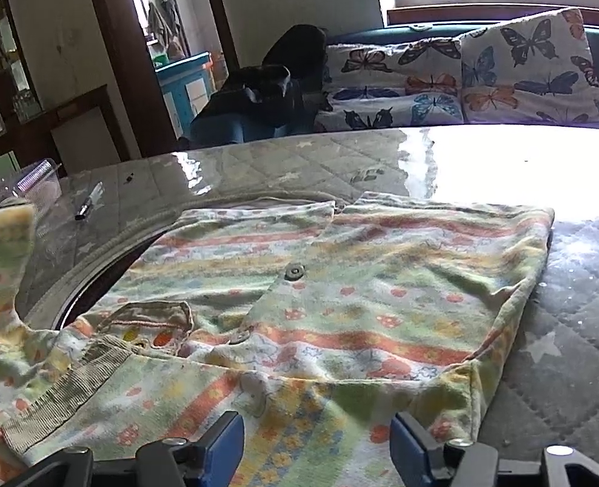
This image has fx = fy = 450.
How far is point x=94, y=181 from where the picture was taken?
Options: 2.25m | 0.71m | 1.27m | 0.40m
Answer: 0.71m
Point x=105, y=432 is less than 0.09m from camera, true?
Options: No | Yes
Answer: No
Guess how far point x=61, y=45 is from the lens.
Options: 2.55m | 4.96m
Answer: 2.55m
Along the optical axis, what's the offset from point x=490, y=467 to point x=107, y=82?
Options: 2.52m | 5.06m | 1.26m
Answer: 2.52m
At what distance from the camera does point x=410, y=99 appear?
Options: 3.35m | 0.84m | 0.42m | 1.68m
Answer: 1.68m
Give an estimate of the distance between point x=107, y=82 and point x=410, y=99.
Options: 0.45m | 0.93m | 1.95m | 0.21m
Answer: 1.95m
